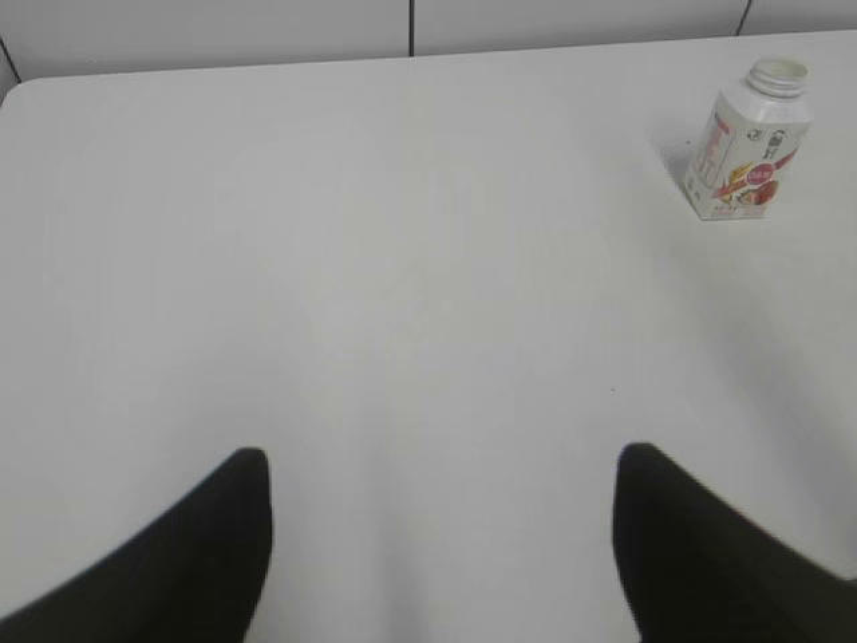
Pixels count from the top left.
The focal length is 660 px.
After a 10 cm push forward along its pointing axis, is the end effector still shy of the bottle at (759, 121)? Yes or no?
Yes.

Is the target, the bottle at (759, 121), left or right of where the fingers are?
For the bottle at (759, 121), it's right.

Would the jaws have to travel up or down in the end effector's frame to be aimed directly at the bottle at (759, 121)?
It's up.

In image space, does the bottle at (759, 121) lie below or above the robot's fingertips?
The bottle at (759, 121) appears above the robot's fingertips in the frame.

